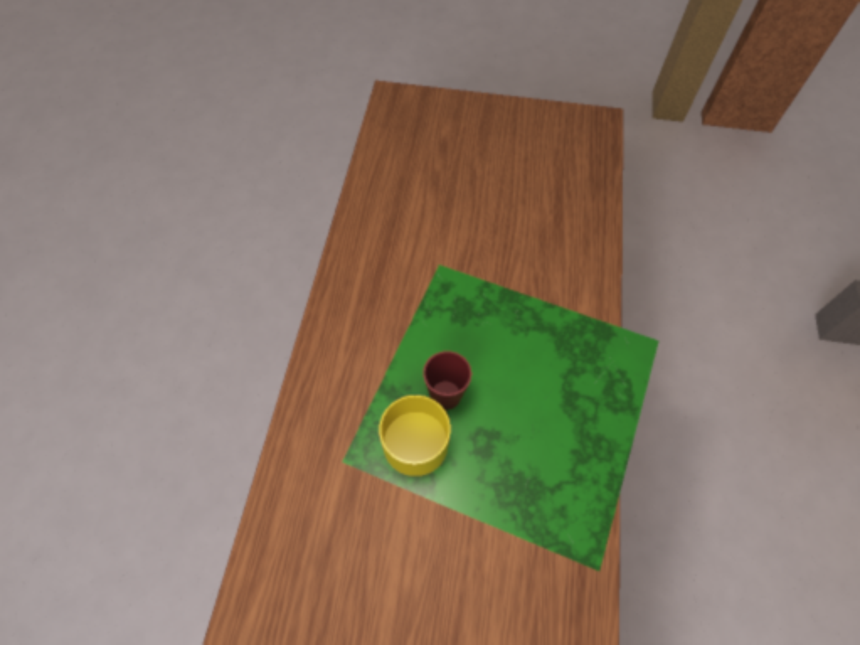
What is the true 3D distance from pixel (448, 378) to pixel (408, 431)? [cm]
10.6
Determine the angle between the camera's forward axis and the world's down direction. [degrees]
29
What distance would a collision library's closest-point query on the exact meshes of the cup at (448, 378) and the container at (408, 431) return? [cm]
0.8
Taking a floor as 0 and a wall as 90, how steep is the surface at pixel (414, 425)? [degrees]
0
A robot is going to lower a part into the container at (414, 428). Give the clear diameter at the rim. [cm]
9.6
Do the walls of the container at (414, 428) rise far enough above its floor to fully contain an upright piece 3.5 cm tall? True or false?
True.
